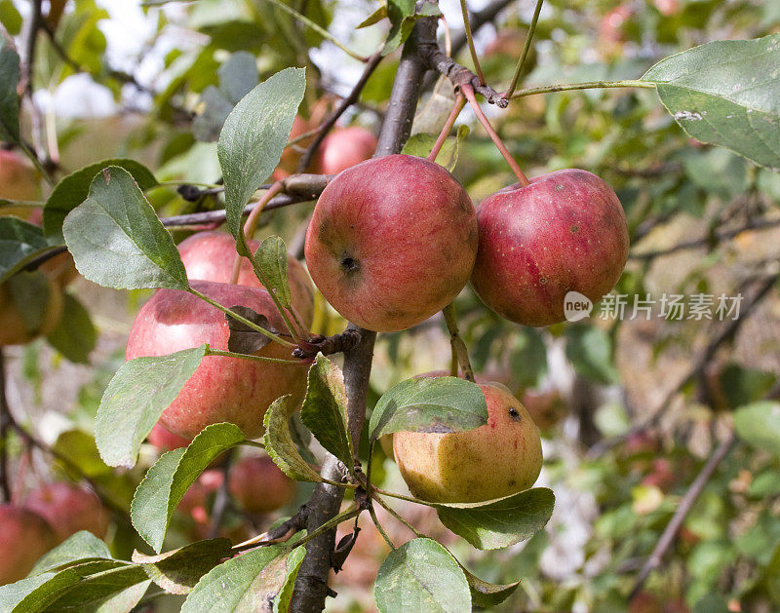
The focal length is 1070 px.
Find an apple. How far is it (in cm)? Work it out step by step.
Location: (215, 372)
Opposite edges: (151, 298), (295, 407)
Size in pixels = sqrt((295 - 151)**2 + (407 - 298)**2) = 181 px
Physical size ~ 6.8 cm
Distance = focal length * physical size / size in pixels = 1070 * 6.8 / 181 = 40.2 cm
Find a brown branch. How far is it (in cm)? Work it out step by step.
Location: (682, 513)
Opposite edges: (629, 598), (732, 433)
Size in pixels = sqrt((732 - 629)**2 + (598 - 433)**2) = 195 px
Physical size ~ 14.3 cm
Distance = focal length * physical size / size in pixels = 1070 * 14.3 / 195 = 78.5 cm
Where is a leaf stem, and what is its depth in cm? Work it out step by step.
Location: (585, 87)
Opposite edges: (512, 94), (653, 83)
Size in pixels = sqrt((653 - 512)**2 + (94 - 83)**2) = 141 px
Physical size ~ 5.1 cm
Distance = focal length * physical size / size in pixels = 1070 * 5.1 / 141 = 38.7 cm
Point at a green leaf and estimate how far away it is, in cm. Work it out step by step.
Location: (257, 140)
Opposite edges: (228, 226), (285, 68)
Size in pixels = sqrt((285 - 228)**2 + (226 - 68)**2) = 168 px
Physical size ~ 5.8 cm
Distance = focal length * physical size / size in pixels = 1070 * 5.8 / 168 = 36.9 cm
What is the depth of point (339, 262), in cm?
39.0
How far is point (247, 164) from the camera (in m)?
0.368
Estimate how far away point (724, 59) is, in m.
0.371
